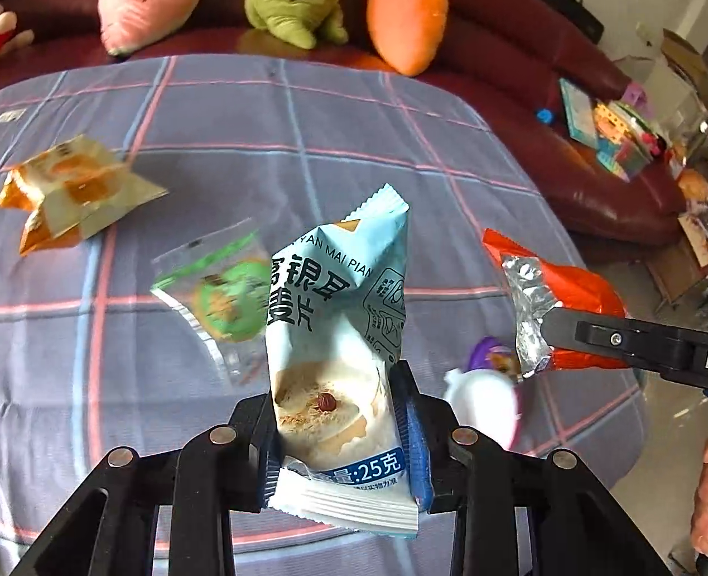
Tell me the distance from the viewpoint to the spot at pixel (544, 209). (in inches)
17.2 in.
Depth estimate for the spot at pixel (353, 204), please. (in inches)
11.8 in.
Estimate depth: the spot at pixel (566, 435). (in inches)
9.6 in.
Say whether the spot at pixel (451, 293) sits closer to the lens than the spot at pixel (303, 60) does.
Yep.
Roughly how far is the spot at pixel (158, 498) from the spot at pixel (544, 209) in the actual scene, in inches?
20.6 in.
What depth does the camera see the spot at pixel (193, 185) at, in inches?
10.0 in.
